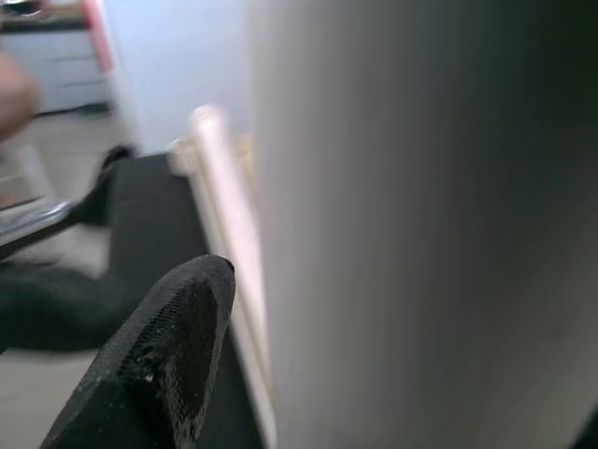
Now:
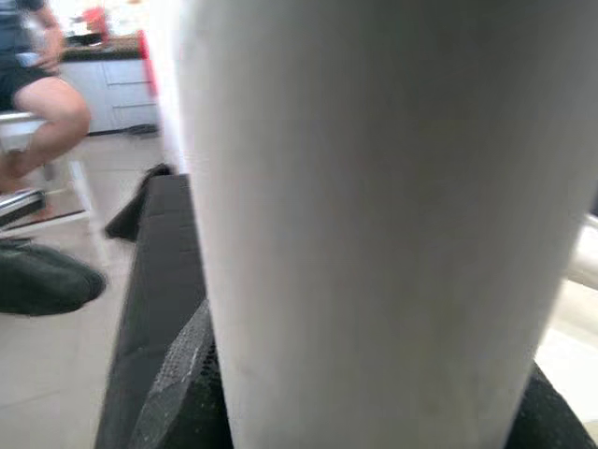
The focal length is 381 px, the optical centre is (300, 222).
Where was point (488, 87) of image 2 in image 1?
out of view
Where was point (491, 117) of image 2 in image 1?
out of view
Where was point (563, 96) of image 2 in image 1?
out of view
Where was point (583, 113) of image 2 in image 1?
out of view
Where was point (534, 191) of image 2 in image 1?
out of view
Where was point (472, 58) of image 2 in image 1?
out of view
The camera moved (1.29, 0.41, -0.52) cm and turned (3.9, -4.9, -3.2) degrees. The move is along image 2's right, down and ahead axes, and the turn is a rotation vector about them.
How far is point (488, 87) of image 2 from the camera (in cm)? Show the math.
Same point in image 1: out of view, so can't triangulate
Depth by eye ≈ 3.7 cm
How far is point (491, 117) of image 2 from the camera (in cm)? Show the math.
Same point in image 1: out of view, so can't triangulate
Depth by eye ≈ 3.9 cm
